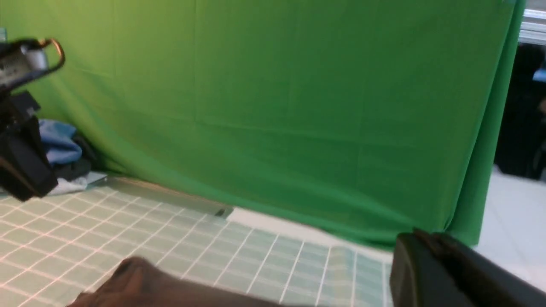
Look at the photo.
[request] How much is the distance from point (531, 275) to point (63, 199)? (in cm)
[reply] roughly 78.6cm
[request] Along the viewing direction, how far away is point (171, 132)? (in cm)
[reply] Looks like 69.0cm.
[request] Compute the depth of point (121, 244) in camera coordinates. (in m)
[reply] Depth: 0.562m.
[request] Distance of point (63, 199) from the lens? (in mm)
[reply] Its depth is about 649mm.
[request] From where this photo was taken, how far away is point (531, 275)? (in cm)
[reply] About 63.8cm from the camera.
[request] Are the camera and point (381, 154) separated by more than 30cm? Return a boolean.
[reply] True
